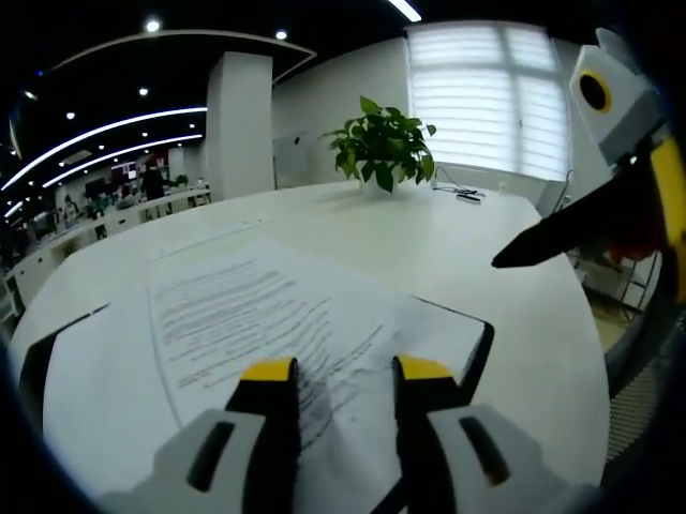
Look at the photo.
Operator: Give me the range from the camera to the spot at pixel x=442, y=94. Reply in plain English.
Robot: That's 171.9 cm.
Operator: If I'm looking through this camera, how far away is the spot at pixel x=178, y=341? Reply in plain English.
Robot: Close to 12.4 cm.
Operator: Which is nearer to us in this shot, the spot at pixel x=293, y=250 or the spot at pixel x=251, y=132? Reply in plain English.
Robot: The spot at pixel x=293, y=250 is the nearer one.
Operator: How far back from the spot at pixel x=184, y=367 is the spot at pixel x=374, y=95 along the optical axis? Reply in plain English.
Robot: by 209.0 cm
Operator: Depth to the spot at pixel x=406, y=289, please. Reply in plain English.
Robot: About 20.8 cm.
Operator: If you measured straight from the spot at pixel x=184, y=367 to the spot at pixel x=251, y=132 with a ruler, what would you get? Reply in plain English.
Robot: roughly 293.3 cm
